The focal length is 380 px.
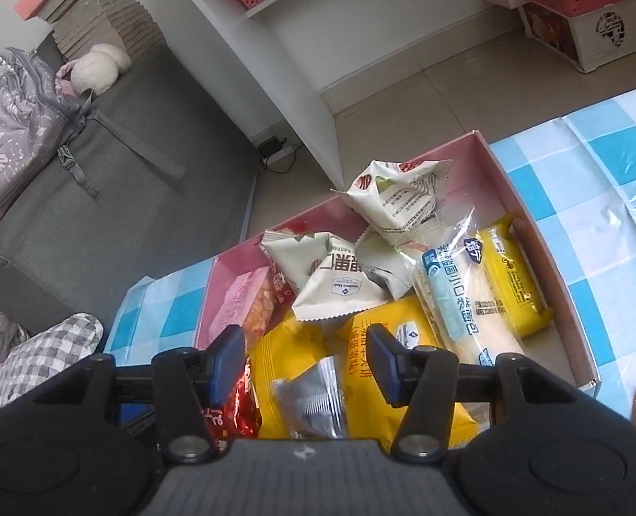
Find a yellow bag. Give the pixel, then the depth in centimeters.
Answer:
(361, 396), 17.5 centimeters

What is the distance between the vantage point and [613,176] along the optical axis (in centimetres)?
21.6

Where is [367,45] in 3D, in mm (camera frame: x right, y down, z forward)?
(156, -641, 1048)

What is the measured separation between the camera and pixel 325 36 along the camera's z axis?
1020mm

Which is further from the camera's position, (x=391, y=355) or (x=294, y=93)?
(x=294, y=93)

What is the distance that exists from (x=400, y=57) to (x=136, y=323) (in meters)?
1.050

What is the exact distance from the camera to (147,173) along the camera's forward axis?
0.703m

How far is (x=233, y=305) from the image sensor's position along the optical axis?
0.300 metres

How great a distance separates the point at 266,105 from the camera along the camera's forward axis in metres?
1.131

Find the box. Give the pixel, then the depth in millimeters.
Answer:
[531,247], 197 millimeters

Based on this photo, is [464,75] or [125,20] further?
[464,75]

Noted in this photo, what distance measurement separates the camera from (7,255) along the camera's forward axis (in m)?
0.400

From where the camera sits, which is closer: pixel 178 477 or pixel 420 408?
pixel 178 477

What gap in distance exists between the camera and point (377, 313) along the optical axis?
0.220m

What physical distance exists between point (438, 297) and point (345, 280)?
0.065m

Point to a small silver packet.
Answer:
[312,402]

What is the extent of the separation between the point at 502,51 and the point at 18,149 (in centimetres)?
120.4

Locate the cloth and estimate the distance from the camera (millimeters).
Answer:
[620,180], 211 millimeters

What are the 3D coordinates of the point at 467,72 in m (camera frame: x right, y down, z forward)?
(0.433, -0.522, 0.962)

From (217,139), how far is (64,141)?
1.674 feet

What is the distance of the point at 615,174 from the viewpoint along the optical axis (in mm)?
216
